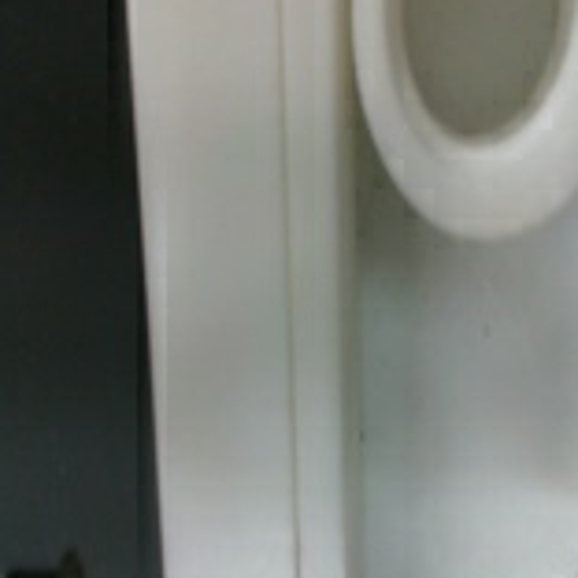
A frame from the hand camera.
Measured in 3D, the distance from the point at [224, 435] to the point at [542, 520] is 6 cm.
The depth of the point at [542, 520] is 10 cm.
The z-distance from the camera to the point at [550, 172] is 7 cm.
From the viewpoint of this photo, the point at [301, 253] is 8 cm away.
